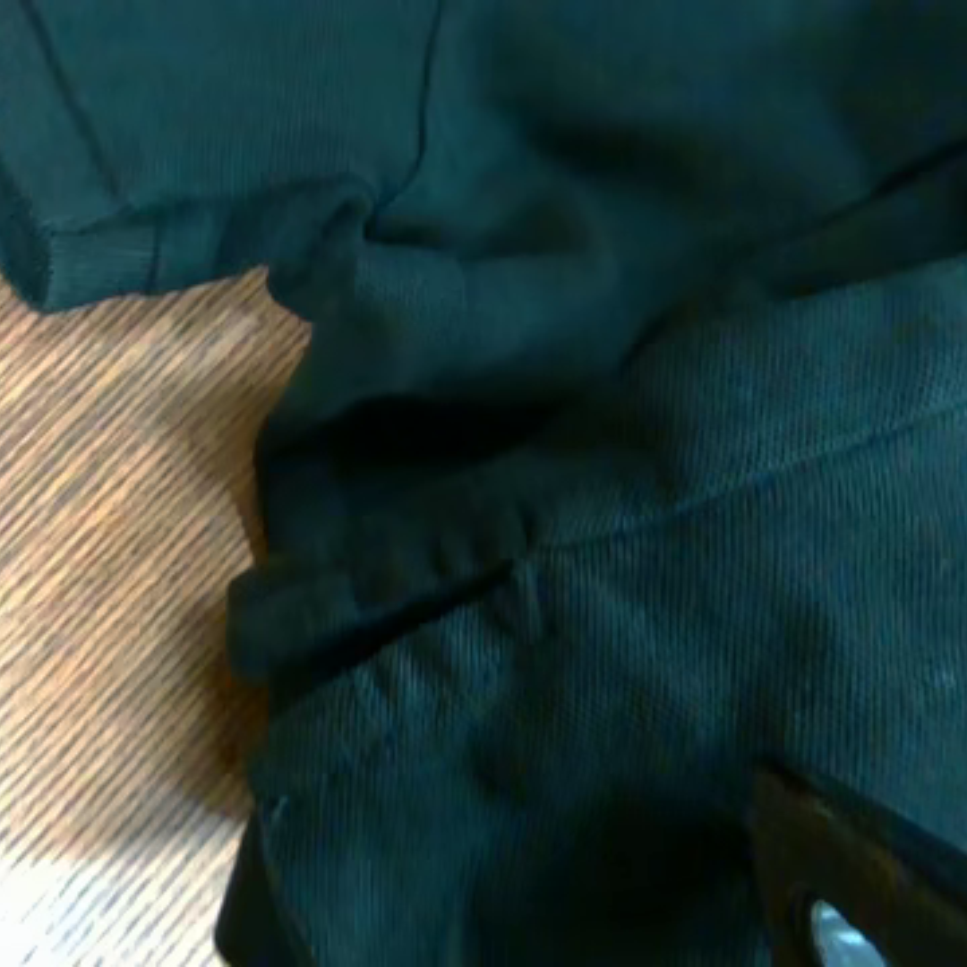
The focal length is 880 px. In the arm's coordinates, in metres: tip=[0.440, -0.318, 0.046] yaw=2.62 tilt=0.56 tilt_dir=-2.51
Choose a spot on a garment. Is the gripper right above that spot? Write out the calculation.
Garment: pixel (740, 466)
Where the gripper would land: (338, 784)
Offset right in the picture: about 0.044 m
Offset up in the picture: about 0.037 m
Picture right, in the arm's axes = (cos(yaw), sin(yaw)) = (cos(2.62), sin(2.62)) = (-0.867, 0.498)
Picture up, in the arm's axes = (-sin(yaw), cos(yaw)) = (-0.498, -0.867)
Move = offset right * picture right + offset up * picture up = 0.044 * (-0.867, 0.498) + 0.037 * (-0.498, -0.867) = (-0.057, -0.010) m
New position = tip + move = (0.440, -0.318) + (-0.057, -0.010) = (0.383, -0.328) m
Distance to move = sqrt((-0.057)^2 + (-0.010)^2) = 0.058 m
Lined up (within 0.02 m)? 0.058 >= 0.02, so no
